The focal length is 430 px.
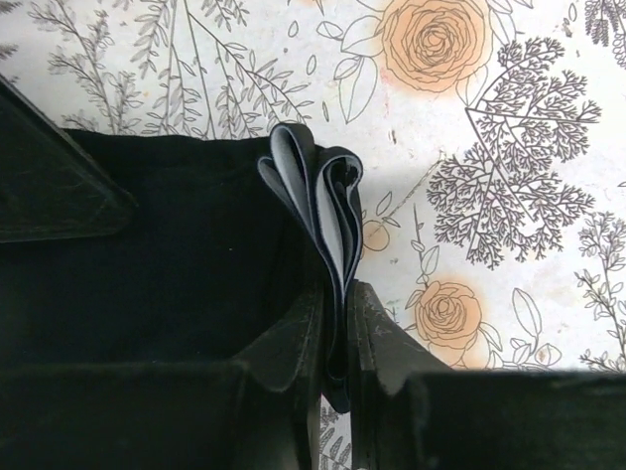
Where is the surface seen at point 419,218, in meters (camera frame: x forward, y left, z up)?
(0.164, -0.042, 0.007)

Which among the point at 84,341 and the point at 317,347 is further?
the point at 84,341

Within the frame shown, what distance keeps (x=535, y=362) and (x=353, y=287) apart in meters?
0.086

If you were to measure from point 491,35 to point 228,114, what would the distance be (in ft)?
0.348

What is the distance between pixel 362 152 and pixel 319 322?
8.4 cm

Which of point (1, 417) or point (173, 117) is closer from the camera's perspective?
point (1, 417)

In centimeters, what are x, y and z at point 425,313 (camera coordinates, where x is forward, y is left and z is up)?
(16.7, -4.5, -3.1)

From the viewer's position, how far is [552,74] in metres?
0.149

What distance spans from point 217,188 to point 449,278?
0.096m

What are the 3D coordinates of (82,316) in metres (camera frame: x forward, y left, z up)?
(0.181, 0.093, -0.033)

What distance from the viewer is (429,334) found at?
168 mm

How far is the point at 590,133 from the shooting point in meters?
0.148

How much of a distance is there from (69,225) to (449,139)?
0.431 ft

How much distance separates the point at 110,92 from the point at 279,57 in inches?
2.93

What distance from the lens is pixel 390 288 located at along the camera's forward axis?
16.9 cm

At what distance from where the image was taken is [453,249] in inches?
6.41

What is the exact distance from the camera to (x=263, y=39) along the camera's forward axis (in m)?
0.171

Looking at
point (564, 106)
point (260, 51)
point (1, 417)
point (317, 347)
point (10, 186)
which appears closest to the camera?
point (1, 417)

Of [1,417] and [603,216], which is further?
[603,216]

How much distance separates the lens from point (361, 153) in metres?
0.167

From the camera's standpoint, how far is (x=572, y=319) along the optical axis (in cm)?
15.5

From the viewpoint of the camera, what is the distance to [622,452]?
28mm

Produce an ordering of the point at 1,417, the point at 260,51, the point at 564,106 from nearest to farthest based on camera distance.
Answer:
the point at 1,417 < the point at 564,106 < the point at 260,51
